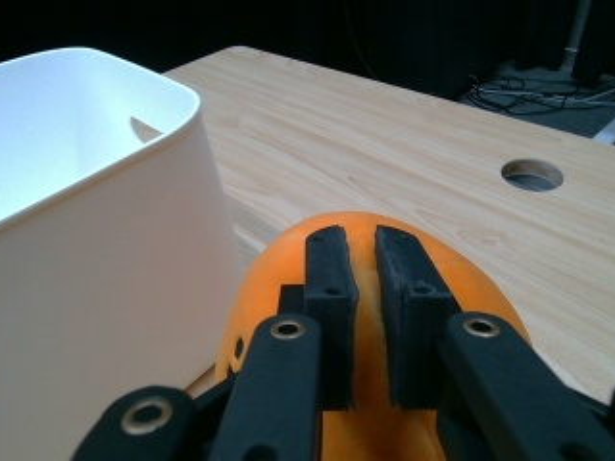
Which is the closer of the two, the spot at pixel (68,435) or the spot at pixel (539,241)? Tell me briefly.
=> The spot at pixel (68,435), I think.
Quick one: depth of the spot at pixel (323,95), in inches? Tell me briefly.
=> About 20.3 inches.
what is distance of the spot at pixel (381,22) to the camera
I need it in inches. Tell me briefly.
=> It's 61.2 inches away.
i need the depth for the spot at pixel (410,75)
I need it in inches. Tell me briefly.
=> That's 64.4 inches.
